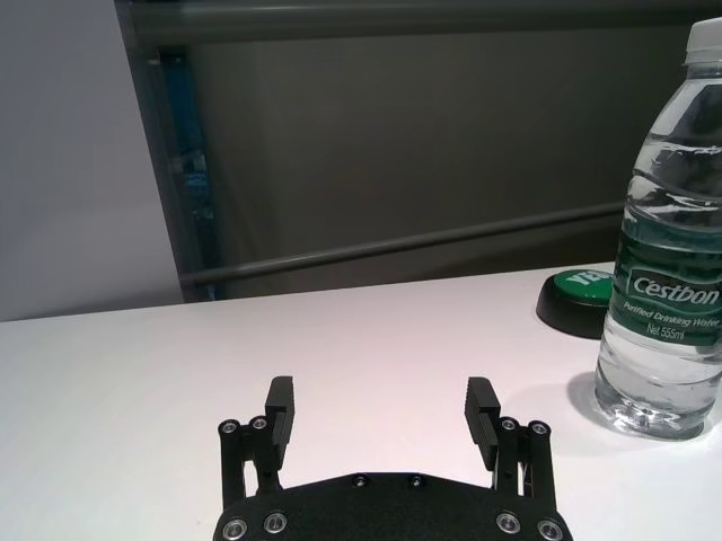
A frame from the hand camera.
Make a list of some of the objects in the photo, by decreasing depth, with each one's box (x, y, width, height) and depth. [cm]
1. green push button: [536, 269, 77, 69]; 37.4 cm
2. clear plastic water bottle: [596, 18, 126, 420]; 24.6 cm

